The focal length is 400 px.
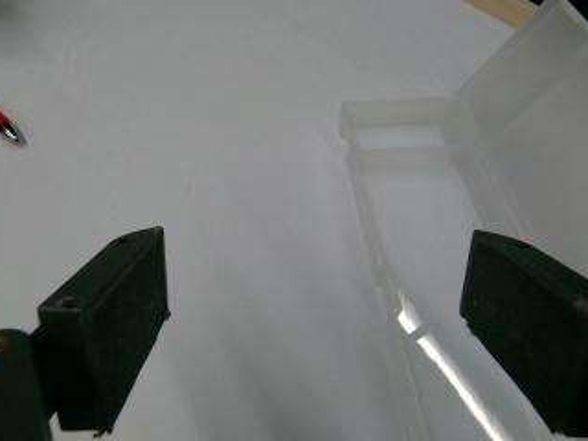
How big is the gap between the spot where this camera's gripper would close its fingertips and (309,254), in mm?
96

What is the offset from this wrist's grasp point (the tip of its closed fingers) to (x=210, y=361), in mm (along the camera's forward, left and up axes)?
(62, 41, -54)

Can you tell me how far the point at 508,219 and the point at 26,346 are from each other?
23.2 cm

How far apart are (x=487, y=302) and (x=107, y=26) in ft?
1.154

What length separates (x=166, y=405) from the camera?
6.44 inches

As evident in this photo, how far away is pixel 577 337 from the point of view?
0.228ft

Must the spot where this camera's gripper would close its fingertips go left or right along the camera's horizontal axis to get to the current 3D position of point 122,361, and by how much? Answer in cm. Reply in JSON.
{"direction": "left", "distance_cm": 3.6}

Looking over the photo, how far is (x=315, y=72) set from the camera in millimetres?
294

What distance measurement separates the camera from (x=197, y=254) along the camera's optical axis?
204mm

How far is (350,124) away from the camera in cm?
26.1

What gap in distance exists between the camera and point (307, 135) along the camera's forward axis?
0.257 m

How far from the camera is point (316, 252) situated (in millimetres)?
209

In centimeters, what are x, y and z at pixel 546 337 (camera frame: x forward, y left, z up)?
(7.6, -4.7, -2.2)

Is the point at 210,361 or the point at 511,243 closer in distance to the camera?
the point at 511,243

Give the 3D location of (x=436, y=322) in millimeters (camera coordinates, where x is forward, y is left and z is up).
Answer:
(190, -67, -48)

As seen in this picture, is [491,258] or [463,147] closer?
[491,258]

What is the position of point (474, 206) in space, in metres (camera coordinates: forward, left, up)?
(0.230, -0.102, 0.008)

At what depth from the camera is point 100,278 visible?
0.073 meters

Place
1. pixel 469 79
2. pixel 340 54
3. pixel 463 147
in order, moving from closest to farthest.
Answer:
1. pixel 463 147
2. pixel 469 79
3. pixel 340 54

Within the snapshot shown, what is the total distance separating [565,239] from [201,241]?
7.54 inches

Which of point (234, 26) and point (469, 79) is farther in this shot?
point (234, 26)

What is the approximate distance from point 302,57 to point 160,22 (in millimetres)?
126

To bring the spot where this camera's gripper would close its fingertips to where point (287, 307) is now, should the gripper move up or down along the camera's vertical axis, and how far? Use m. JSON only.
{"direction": "down", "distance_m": 0.033}

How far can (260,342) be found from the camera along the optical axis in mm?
181

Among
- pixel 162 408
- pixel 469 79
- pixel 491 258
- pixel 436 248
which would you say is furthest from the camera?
pixel 469 79

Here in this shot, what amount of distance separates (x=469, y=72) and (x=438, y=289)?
0.185 meters

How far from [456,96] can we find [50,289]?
0.279m
